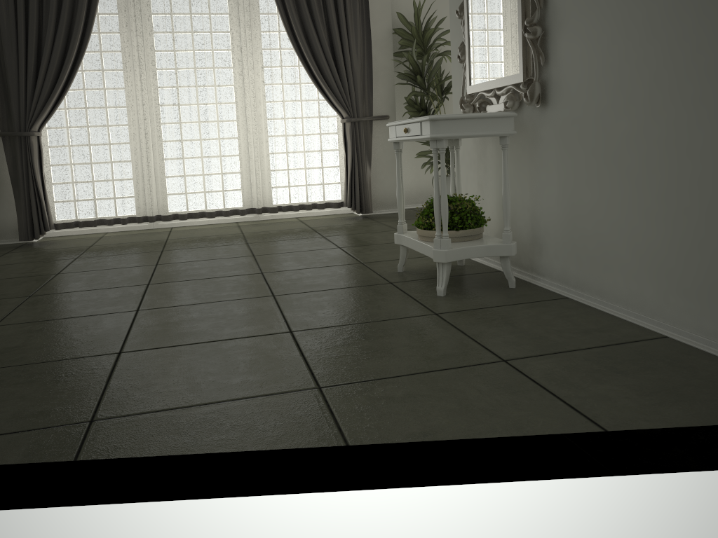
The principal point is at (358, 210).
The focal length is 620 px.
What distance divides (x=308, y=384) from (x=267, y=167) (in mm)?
4163

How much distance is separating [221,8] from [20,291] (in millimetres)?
3271

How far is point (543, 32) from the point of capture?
8.92 ft

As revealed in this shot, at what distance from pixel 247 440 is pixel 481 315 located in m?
1.22

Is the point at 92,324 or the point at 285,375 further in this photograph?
the point at 92,324

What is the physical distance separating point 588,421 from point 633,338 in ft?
2.28

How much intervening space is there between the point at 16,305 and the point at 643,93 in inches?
116

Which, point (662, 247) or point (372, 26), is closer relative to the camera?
point (662, 247)

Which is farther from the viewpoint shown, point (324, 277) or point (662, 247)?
point (324, 277)

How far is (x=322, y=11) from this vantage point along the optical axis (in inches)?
224

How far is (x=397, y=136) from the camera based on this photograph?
3.16 m

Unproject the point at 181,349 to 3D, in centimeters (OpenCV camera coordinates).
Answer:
(-63, 50, 220)

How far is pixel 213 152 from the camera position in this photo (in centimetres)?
574

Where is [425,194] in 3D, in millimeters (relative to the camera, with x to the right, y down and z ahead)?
(709, -173, 6628)

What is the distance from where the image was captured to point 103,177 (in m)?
5.48

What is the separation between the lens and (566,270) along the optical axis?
269cm

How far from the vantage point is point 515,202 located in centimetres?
309

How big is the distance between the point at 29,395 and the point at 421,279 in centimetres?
185

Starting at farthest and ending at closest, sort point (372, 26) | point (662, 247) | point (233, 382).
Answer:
point (372, 26)
point (662, 247)
point (233, 382)

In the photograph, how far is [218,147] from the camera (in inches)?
226

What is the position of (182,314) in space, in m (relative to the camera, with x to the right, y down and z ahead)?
(-0.76, 0.45, 2.68)

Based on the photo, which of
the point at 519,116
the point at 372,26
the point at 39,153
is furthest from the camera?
the point at 372,26

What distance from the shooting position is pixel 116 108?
5.43 meters
